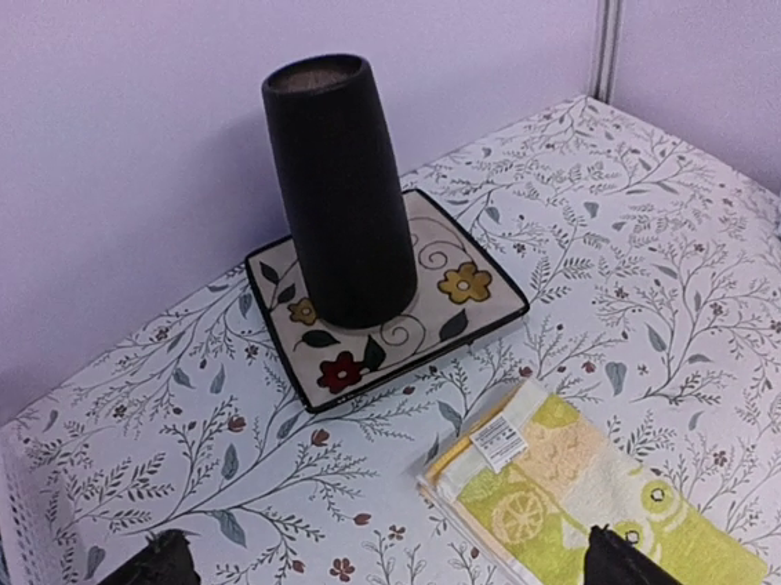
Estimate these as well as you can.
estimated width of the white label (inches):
1
